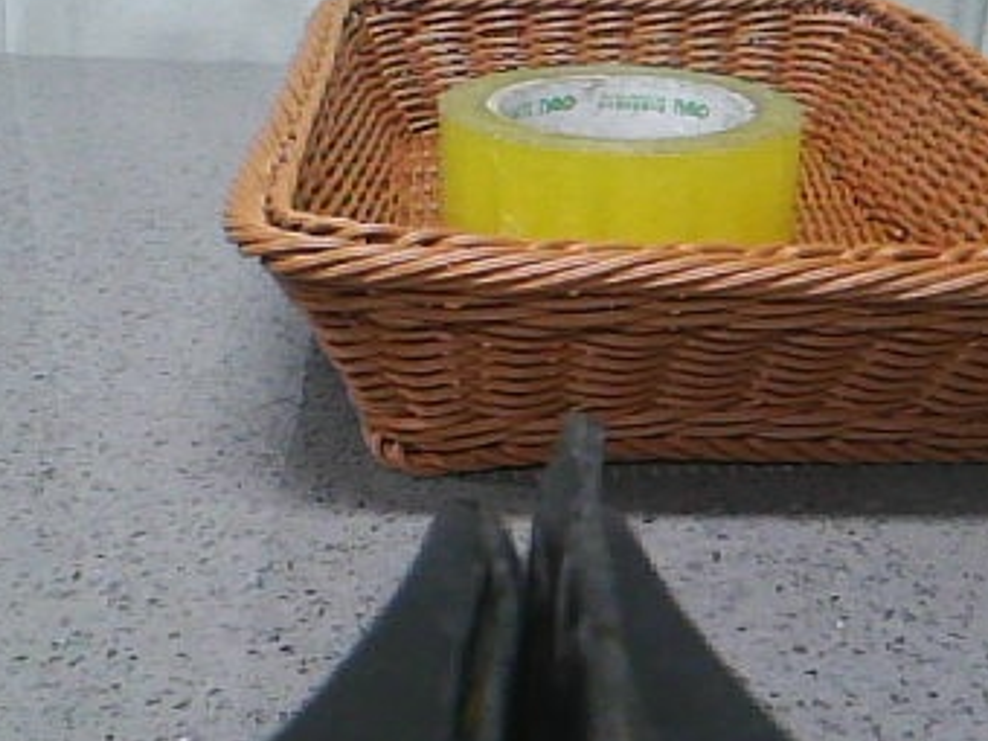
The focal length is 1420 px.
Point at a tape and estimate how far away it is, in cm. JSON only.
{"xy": [602, 152], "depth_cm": 38.5}
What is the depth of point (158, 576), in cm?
30.0
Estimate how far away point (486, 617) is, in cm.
10.1
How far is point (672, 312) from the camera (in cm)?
30.1
